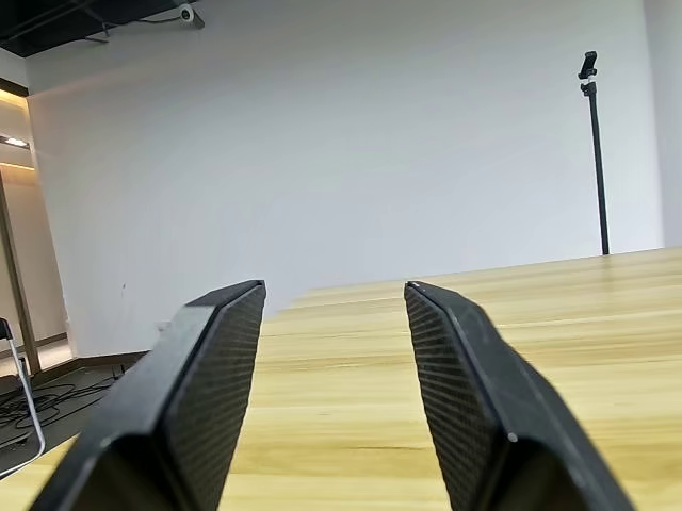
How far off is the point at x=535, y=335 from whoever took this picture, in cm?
39.5 cm
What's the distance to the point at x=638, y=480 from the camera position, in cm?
17.3 cm
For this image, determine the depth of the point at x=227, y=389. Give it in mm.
78 mm
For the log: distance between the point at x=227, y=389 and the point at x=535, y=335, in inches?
16.3 in
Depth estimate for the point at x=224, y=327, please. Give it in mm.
75 mm
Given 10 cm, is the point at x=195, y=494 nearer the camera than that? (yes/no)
Yes
